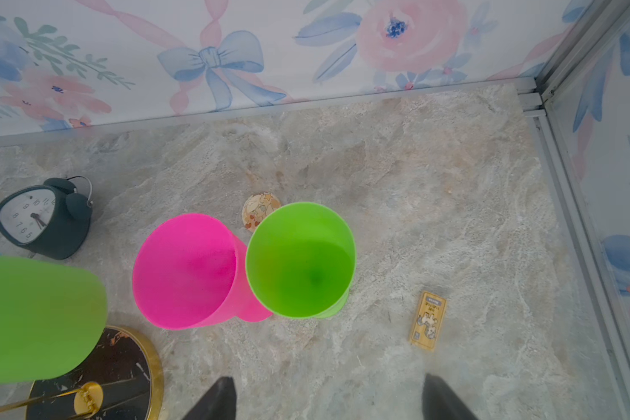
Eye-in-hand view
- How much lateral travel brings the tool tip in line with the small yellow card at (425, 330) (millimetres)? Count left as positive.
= -116
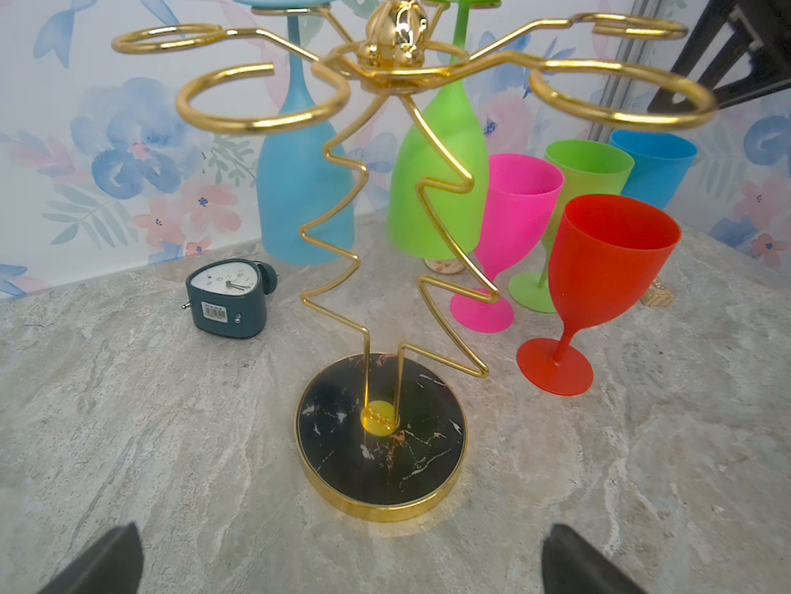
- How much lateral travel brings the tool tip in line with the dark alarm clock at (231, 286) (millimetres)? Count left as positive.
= 118
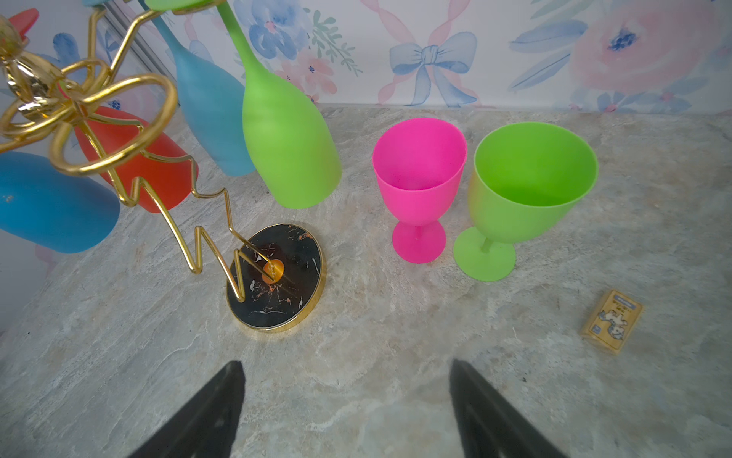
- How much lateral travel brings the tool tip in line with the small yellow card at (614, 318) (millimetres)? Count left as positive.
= -282
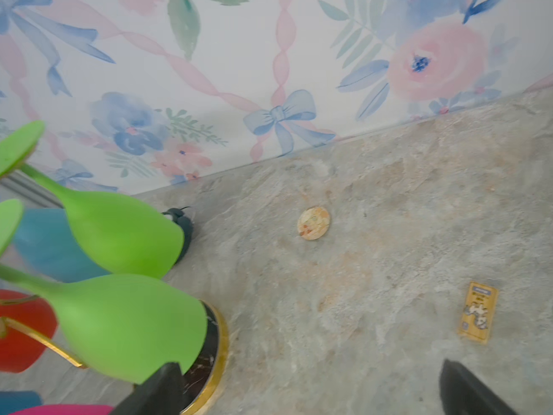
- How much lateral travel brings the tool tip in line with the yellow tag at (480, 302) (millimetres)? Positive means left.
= -193
